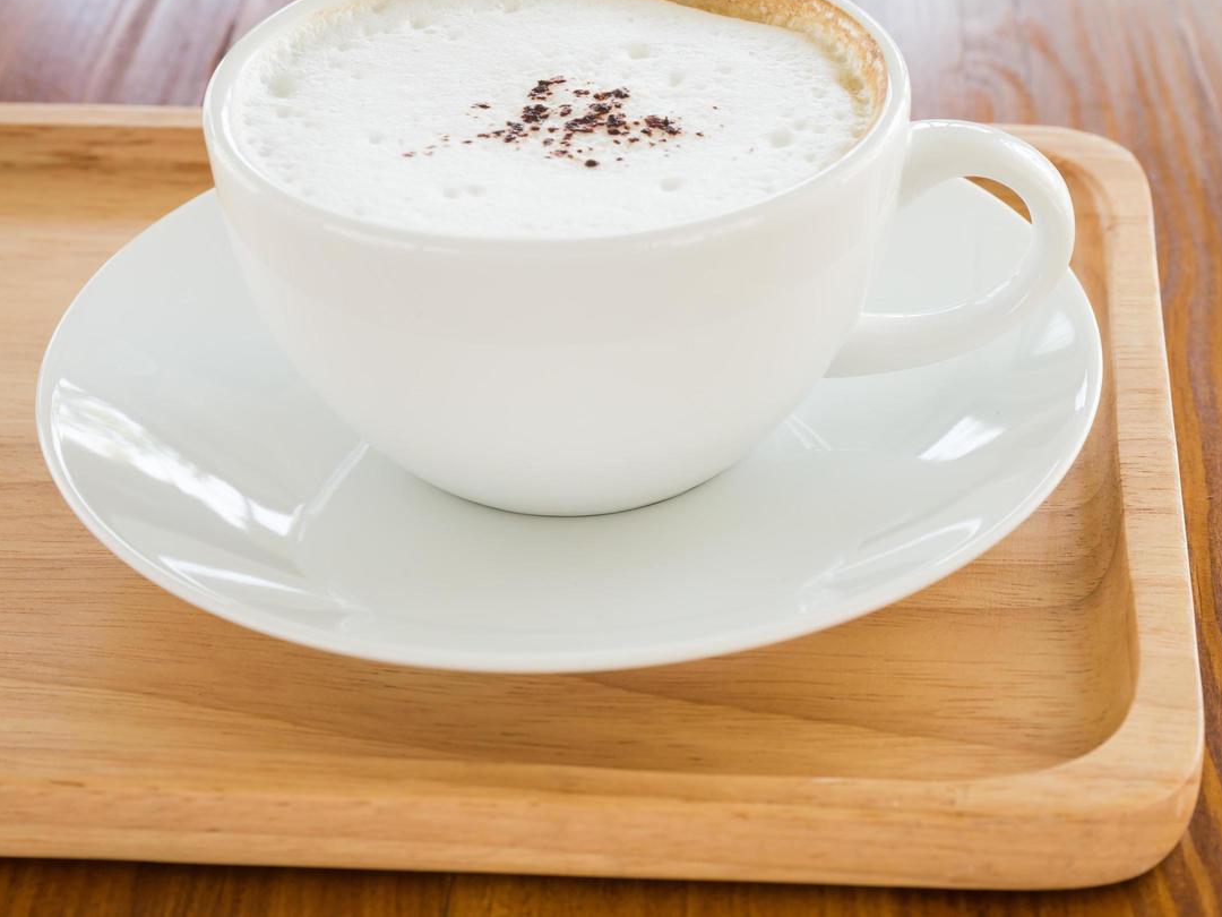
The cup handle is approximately 26mm in width.
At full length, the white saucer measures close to 146mm.
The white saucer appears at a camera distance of 341mm.
